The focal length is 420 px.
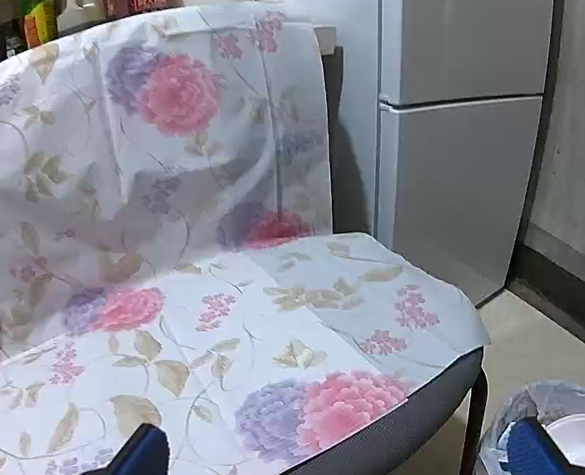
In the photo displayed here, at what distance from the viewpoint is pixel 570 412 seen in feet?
1.784

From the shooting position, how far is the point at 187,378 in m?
0.395

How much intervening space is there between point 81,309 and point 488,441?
592 mm

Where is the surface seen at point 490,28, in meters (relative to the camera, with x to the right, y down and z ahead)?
(0.355, -0.416, 0.672)

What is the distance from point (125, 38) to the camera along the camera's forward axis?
484 mm

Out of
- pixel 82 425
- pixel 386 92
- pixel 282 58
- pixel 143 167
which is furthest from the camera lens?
pixel 386 92

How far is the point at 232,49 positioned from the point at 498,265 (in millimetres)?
900

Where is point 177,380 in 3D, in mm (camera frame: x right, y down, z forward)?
(-116, 137, 392)

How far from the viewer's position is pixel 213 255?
0.613 m

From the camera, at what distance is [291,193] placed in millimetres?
633

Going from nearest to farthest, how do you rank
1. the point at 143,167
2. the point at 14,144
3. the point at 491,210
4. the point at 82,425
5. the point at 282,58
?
the point at 82,425
the point at 14,144
the point at 143,167
the point at 282,58
the point at 491,210

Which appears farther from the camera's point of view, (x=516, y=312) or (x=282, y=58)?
(x=516, y=312)

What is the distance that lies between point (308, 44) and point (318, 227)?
28.8 cm

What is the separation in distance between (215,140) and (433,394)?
1.356 ft

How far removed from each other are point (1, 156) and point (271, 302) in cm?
38.3

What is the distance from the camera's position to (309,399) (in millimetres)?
358

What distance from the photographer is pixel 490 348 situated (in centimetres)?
98.2

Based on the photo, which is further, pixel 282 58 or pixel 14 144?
pixel 282 58

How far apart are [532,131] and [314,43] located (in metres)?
0.626

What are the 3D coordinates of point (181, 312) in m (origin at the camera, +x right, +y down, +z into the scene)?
(-0.136, 0.087, 0.497)

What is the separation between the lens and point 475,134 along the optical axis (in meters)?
0.774

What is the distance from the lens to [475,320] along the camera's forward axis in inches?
16.77

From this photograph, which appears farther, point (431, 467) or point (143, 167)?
point (431, 467)
